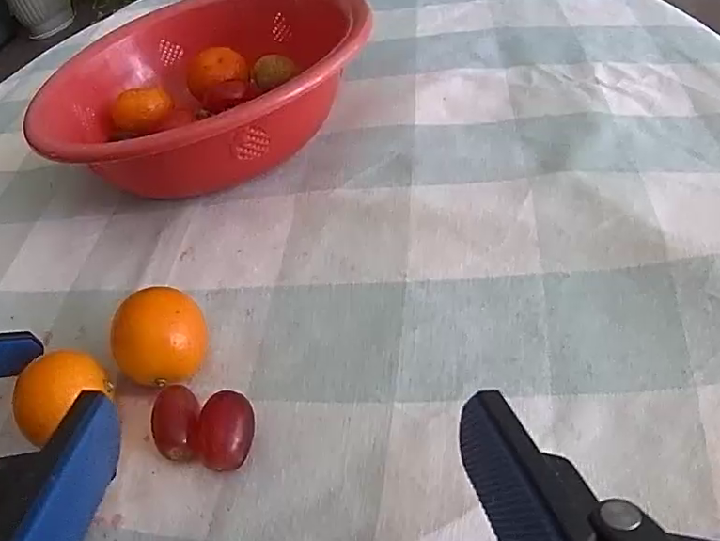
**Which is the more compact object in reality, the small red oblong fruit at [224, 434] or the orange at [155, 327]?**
The small red oblong fruit.

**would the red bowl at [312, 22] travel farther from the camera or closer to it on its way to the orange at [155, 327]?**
Closer.

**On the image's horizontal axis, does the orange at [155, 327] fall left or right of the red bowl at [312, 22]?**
Left.

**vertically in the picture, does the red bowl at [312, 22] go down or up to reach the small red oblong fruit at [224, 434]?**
Down.

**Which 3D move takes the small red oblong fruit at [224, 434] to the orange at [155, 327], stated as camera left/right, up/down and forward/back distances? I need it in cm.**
Left: 2.6 centimeters, up: 3.2 centimeters and forward: 2.1 centimeters.

